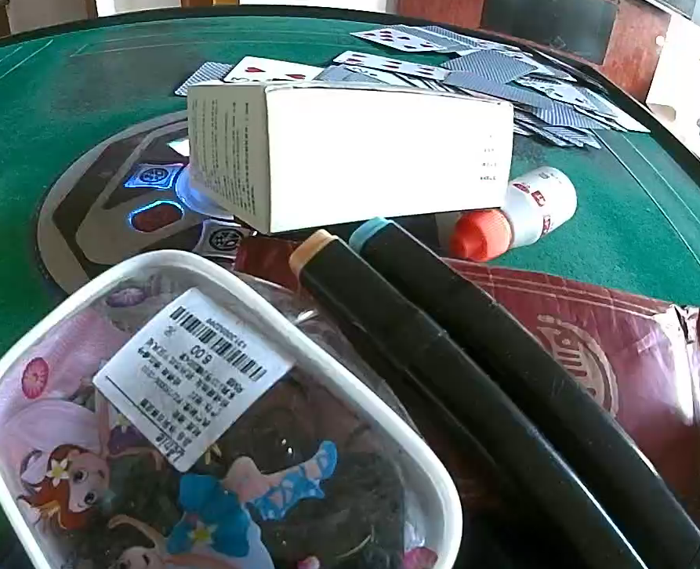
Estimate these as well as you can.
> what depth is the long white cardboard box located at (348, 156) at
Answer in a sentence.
The long white cardboard box located at (348, 156) appears at a camera distance of 13.6 cm.
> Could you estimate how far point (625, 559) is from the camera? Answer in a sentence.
The camera depth at point (625, 559) is 7.1 cm.
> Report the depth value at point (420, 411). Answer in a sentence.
From the lens, point (420, 411) is about 9.5 cm away.
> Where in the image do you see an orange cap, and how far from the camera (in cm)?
(480, 235), 18.0 cm
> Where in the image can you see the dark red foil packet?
(614, 352)
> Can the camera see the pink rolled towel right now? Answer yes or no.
no
